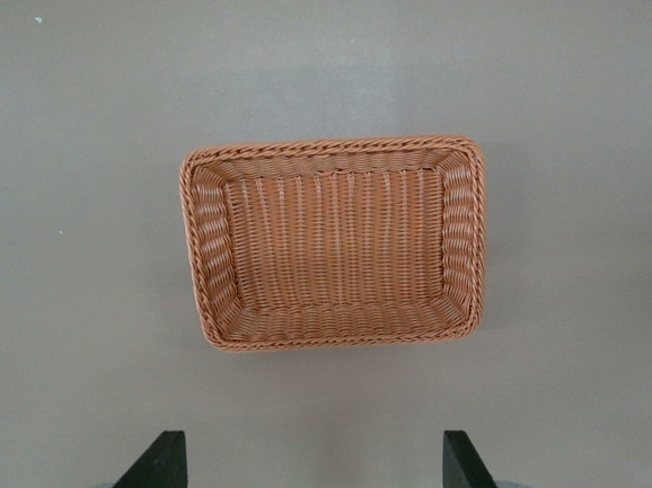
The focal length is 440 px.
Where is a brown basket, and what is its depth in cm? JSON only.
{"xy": [325, 242], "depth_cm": 56.4}
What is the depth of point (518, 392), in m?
0.628
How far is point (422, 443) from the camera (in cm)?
64.5
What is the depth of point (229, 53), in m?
0.510
